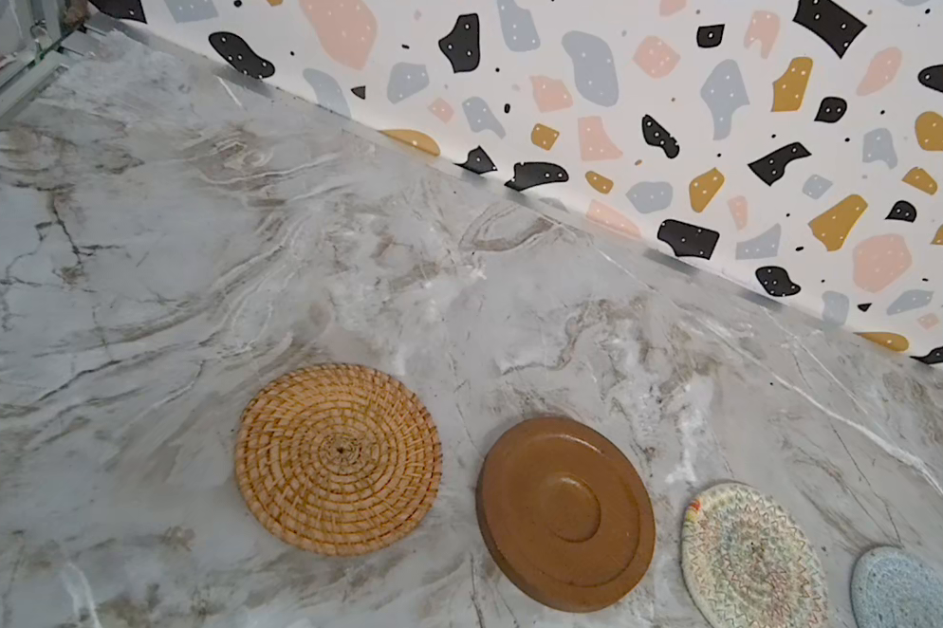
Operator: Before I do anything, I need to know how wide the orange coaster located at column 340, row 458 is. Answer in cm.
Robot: 11
